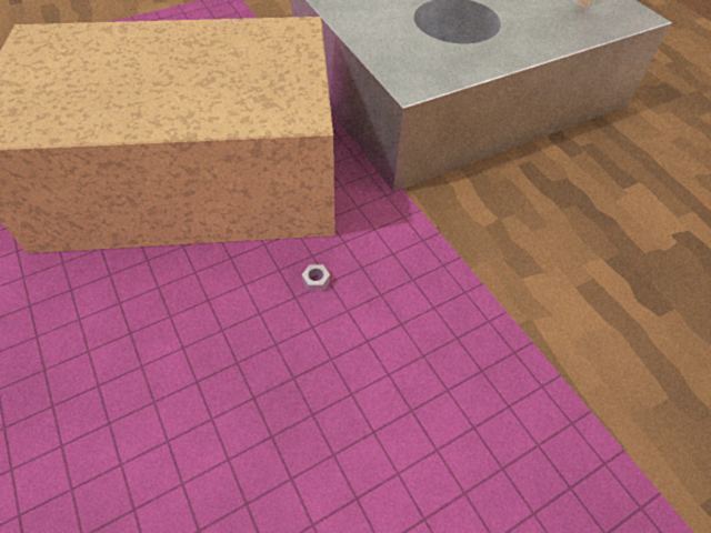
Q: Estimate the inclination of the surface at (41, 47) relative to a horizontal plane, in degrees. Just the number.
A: 0
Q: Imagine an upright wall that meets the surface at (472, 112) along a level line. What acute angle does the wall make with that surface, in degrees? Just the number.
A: 0
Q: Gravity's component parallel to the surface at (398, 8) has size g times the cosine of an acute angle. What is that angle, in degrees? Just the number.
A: 90
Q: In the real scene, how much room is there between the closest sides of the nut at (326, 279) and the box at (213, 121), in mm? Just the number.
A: 24
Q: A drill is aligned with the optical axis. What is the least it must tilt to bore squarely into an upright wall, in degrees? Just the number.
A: 54
